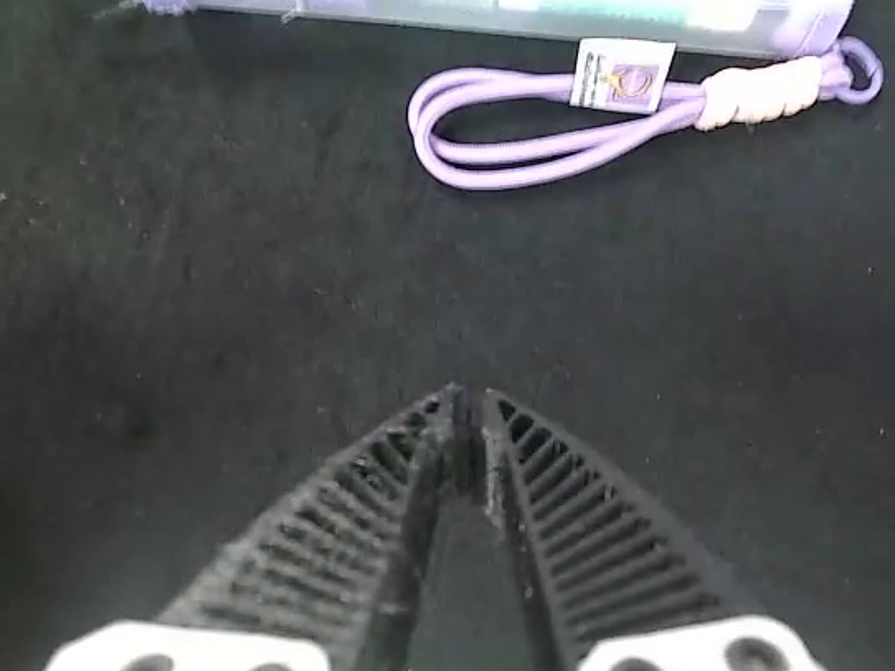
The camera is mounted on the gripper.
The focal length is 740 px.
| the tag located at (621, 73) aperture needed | 3 centimeters |
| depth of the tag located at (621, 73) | 24 centimeters |
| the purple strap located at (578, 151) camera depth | 25 centimeters |
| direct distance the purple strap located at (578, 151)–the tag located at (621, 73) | 3 centimeters |
